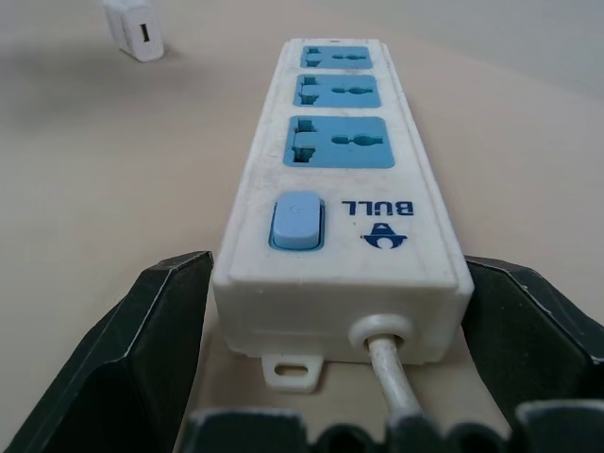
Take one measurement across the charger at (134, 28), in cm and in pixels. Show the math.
True size ≈ 3.5 cm
Edges: (112, 34), (158, 23)
Size in the image = sqrt((158 - 112)^2 + (34 - 23)^2) = 47 px
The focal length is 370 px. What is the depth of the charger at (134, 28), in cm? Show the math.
Depth = focal length * true size / size in the image = 370 * 3.5 / 47 = 27.6 cm
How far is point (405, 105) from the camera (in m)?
0.138
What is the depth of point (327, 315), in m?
0.082
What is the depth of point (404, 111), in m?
0.133
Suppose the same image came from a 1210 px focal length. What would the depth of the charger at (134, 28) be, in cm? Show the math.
Depth = focal length * true size / size in the image = 1210 * 3.5 / 47 = 90.1 cm
